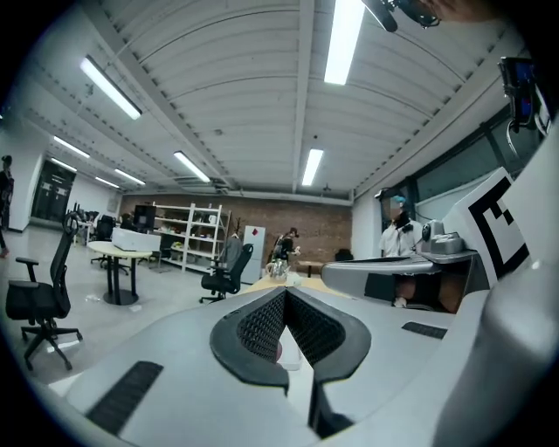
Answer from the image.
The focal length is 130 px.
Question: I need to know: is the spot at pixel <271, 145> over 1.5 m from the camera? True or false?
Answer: true

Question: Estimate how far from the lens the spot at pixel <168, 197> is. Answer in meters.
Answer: Along the camera's viewing axis, the spot at pixel <168, 197> is 4.16 m out.

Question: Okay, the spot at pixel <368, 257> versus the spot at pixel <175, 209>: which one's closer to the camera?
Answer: Of the spot at pixel <368, 257> and the spot at pixel <175, 209>, the shallower in depth is the spot at pixel <368, 257>.

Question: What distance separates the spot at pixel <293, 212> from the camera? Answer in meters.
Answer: The distance from the camera to the spot at pixel <293, 212> is 3.95 m.

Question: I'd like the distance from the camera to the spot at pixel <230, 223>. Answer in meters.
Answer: Along the camera's viewing axis, the spot at pixel <230, 223> is 3.93 m out.

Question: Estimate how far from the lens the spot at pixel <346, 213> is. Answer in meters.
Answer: The estimated depth of the spot at pixel <346, 213> from the camera is 3.90 m.

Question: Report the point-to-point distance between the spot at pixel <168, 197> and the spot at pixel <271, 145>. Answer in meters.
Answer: In the real scene, the spot at pixel <168, 197> and the spot at pixel <271, 145> are separated by 4.72 m, point to point.

